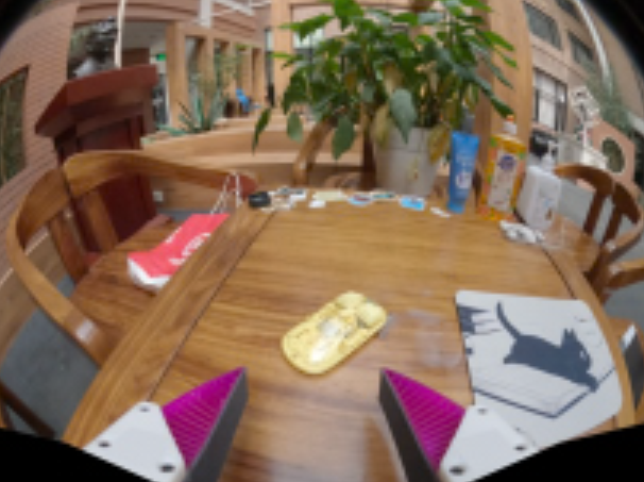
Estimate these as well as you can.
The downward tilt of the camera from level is 30°.
